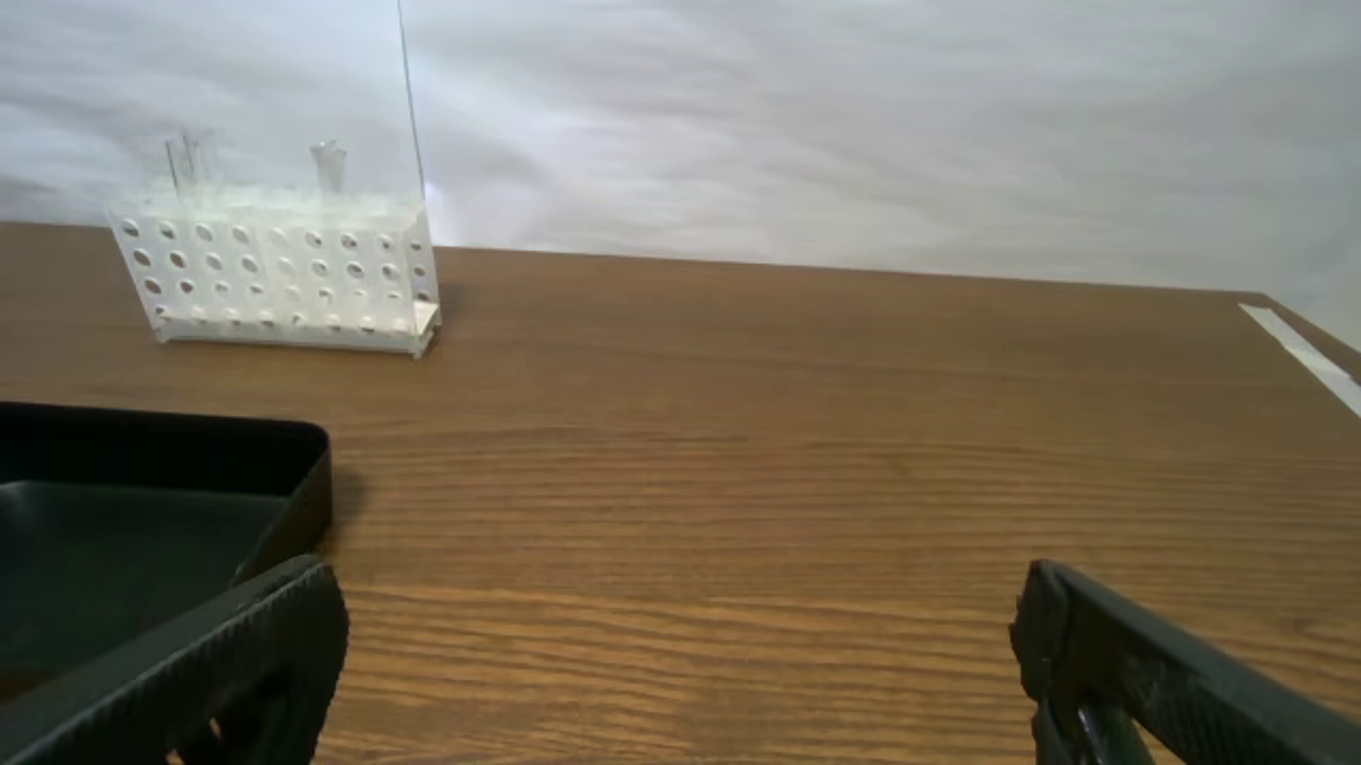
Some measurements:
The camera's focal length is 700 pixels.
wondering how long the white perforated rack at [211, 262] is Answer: 19 centimetres
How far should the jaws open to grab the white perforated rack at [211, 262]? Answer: 10 centimetres
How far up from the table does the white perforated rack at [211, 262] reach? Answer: 9 centimetres
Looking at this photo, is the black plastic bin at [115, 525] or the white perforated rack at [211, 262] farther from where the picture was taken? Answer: the white perforated rack
